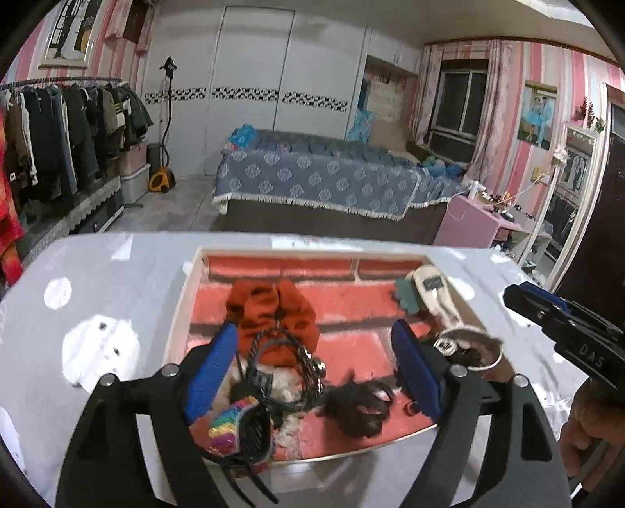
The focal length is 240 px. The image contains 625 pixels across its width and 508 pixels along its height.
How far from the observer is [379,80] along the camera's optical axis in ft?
9.135

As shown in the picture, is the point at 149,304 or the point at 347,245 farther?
the point at 347,245

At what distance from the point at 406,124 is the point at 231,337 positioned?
389.7cm

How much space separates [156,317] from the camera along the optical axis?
0.209 meters

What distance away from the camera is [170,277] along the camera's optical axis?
0.863 ft

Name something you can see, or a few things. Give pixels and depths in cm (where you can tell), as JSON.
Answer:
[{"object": "shallow tray", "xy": [183, 309], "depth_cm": 20.1}, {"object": "black braided cord", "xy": [289, 352]}, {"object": "rainbow sequin headband", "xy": [231, 428]}, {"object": "orange scrunchie", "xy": [274, 309], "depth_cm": 20.6}, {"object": "dark hair tie", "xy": [359, 408]}]

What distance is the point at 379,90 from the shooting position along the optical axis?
112.79 inches

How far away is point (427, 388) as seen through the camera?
0.226 ft

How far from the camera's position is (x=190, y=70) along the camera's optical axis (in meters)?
2.085

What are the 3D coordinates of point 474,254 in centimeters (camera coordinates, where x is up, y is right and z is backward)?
(0.5, 36.2, -45.3)

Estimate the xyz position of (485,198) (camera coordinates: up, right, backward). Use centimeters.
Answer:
(45.2, 134.7, -148.8)

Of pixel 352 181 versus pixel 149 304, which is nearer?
pixel 149 304

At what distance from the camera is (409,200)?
5.136 feet

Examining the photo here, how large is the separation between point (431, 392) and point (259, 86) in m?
3.380

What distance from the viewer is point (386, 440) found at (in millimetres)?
145

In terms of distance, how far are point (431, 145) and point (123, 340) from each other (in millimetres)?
3811

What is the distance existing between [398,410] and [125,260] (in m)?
0.378

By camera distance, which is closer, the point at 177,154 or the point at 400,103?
the point at 177,154
